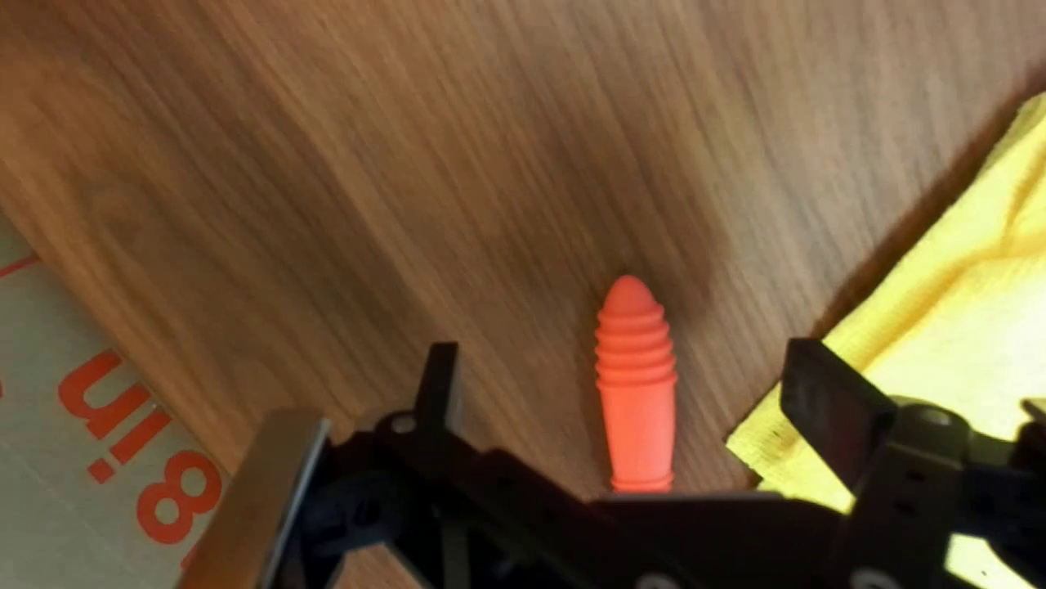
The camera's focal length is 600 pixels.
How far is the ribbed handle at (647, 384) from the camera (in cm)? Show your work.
True size ~ 2.4 cm
Edges: (596, 384), (676, 384)
Size in pixels = 676 - 596 = 80 px
Depth = focal length * true size / size in pixels = 600 * 2.4 / 80 = 18.0 cm
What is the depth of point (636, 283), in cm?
17.7
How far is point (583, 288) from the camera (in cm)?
18.4
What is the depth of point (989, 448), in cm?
10.9
